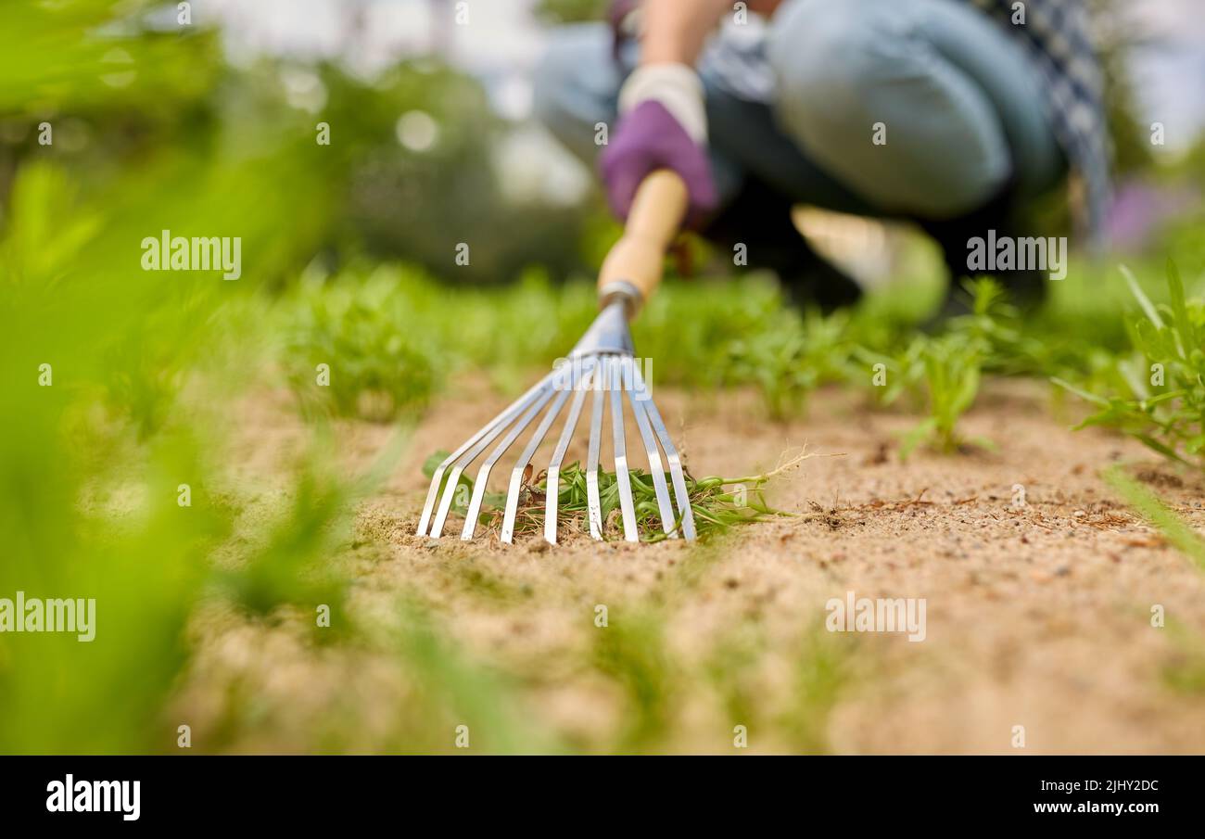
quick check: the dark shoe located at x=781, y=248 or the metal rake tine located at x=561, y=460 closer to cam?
The metal rake tine
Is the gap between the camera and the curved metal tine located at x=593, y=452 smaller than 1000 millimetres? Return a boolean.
True
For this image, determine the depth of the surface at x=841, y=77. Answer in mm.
Around 840 millimetres
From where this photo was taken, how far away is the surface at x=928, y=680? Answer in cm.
Around 32.0 centimetres
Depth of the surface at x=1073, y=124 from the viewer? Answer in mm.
Around 908 millimetres
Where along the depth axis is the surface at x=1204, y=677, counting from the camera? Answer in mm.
Around 309 millimetres
